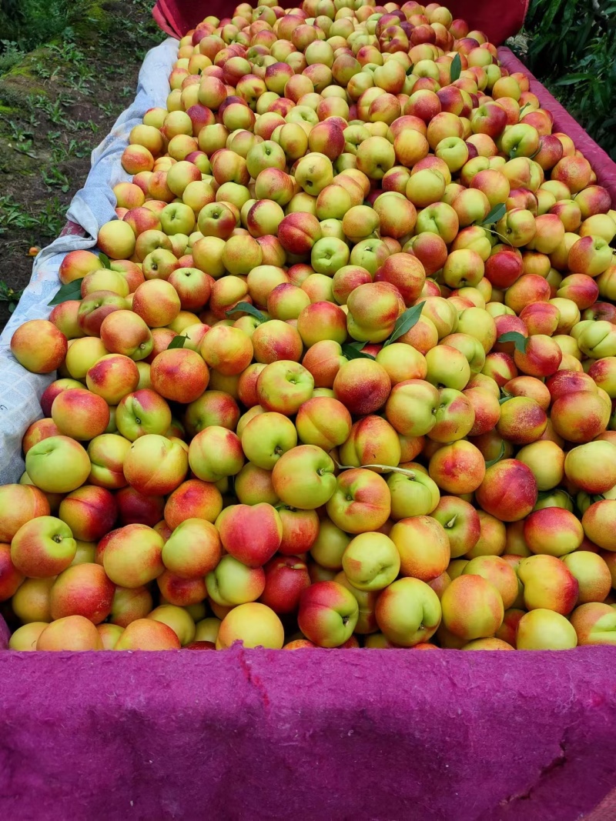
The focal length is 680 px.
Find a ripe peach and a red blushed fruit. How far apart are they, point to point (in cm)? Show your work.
Ripe peach: at (251, 627), depth ≈ 62.6 cm
Red blushed fruit: at (250, 532), depth ≈ 65.0 cm
Offset across the image ≈ 8.3 cm
Depth offset = 65.0 − 62.6 = 2.4 cm
Distance = √(offset across the image² + depth offset²) = √(8.3² + 2.4²) = 8.6 cm
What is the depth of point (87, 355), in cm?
83.1
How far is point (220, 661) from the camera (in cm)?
53.3
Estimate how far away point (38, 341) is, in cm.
83.0
